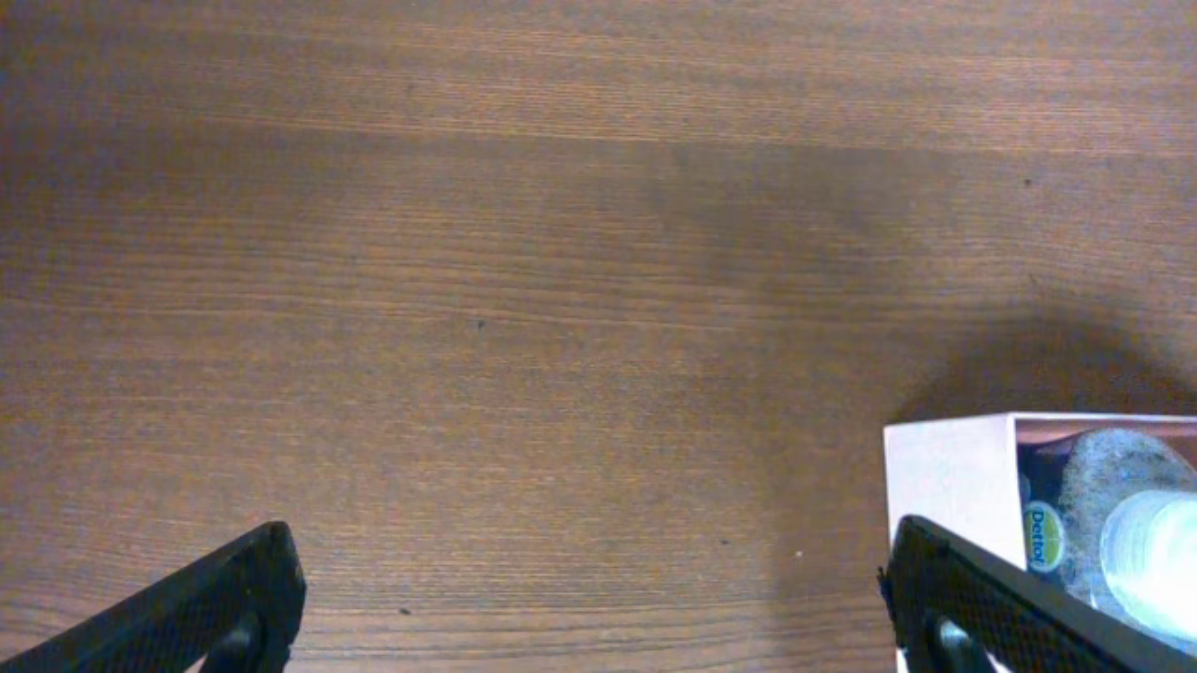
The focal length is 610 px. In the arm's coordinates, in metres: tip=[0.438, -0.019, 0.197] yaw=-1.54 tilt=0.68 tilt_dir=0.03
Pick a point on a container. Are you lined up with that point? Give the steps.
Container: at (947, 486)
Spot straight below the gripper: (595, 502)
Gap right in the image ≈ 0.145 m
Gap up in the image ≈ 0.009 m
Image right, in the arm's axes = (cos(yaw), sin(yaw)) = (cos(-1.54), sin(-1.54)) = (0.031, -1.000)
Image up, in the arm's axes = (-sin(yaw), cos(yaw)) = (1.000, 0.031)
Move = gap right × image right + gap up × image up = 0.145 × (0.031, -1.000) + 0.009 × (1.000, 0.031) = (0.013, -0.145) m
Target = tip + move = (0.438, -0.019) + (0.013, -0.145) = (0.451, -0.164) m
Length of the move = √(0.013² + (-0.145)²) = 0.146 m
Lined up (within 0.02 m)? 0.146 ≥ 0.02, so no
